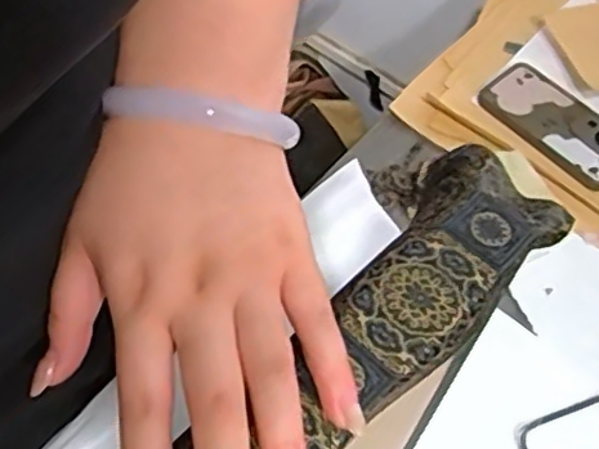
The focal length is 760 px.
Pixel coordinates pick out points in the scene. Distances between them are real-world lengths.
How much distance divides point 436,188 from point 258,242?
11.9 cm

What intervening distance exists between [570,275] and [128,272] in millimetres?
531

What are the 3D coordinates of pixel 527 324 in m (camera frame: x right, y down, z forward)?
(0.201, 0.089, 0.689)

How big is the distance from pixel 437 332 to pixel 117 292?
126 mm

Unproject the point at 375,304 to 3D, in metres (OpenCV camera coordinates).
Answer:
(0.031, 0.032, 0.315)

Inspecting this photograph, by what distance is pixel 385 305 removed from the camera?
314mm

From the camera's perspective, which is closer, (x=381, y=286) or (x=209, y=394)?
(x=209, y=394)

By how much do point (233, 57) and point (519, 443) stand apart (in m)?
0.480

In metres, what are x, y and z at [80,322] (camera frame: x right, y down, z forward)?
(-0.091, 0.040, 0.316)

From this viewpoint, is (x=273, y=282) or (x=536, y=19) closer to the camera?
(x=273, y=282)

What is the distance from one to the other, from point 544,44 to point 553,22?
0.027 m

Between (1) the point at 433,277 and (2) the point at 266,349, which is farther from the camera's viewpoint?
(1) the point at 433,277

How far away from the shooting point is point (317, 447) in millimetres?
285

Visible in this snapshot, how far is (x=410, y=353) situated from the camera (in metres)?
0.304

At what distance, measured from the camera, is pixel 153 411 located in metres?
0.274

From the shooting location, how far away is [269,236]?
295mm

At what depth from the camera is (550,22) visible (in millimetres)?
833

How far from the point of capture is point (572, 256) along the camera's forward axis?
724 millimetres

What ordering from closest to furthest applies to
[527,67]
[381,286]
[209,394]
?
[209,394], [381,286], [527,67]

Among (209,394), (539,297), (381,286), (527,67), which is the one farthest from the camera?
(527,67)

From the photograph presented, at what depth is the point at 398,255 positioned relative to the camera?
32.6cm

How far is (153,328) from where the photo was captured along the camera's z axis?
0.282 m

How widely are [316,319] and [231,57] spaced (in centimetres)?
10.4
